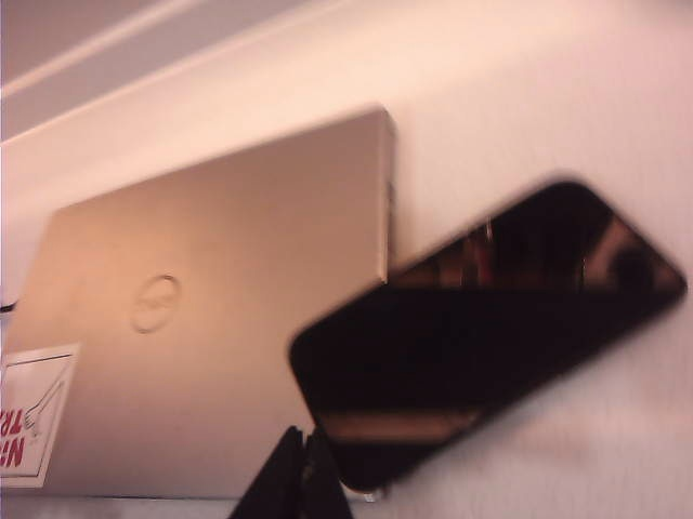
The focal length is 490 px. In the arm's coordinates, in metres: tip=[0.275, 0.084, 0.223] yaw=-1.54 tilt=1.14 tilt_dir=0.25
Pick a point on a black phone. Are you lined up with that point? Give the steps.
Black phone: pixel (405, 370)
Going straight down, the gripper lands at: (482, 511)
Error right in the picture ≈ -0.021 m
Error up in the picture ≈ 0.054 m
Picture right, in the arm's axes = (cos(yaw), sin(yaw)) = (cos(-1.54), sin(-1.54)) = (0.031, -1.000)
Picture up, in the arm's axes = (-sin(yaw), cos(yaw)) = (1.000, 0.031)
Move = error right × picture right + error up × picture up = -0.021 × (0.031, -1.000) + 0.054 × (1.000, 0.031) = (0.053, 0.023) m
Goal = tip + move = (0.275, 0.084) + (0.053, 0.023) = (0.328, 0.107) m
Length of the move = √(0.053² + 0.023²) = 0.058 m
Lined up (within 0.02 m)? 0.058 ≥ 0.02, so no
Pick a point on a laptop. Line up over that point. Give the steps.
Laptop: pixel (184, 276)
Going straight down, the gripper lands at: (482, 511)
Error right in the picture ≈ -0.173 m
Error up in the picture ≈ 0.136 m
Picture right, in the arm's axes = (cos(yaw), sin(yaw)) = (cos(-1.54), sin(-1.54)) = (0.031, -1.000)
Picture up, in the arm's axes = (-sin(yaw), cos(yaw)) = (1.000, 0.031)
Move = error right × picture right + error up × picture up = -0.173 × (0.031, -1.000) + 0.136 × (1.000, 0.031) = (0.131, 0.177) m
Goal = tip + move = (0.275, 0.084) + (0.131, 0.177) = (0.406, 0.261) m
Length of the move = √(0.131² + 0.177²) = 0.220 m
Lined up before the move (within 0.02 m)? 0.220 ≥ 0.02, so no
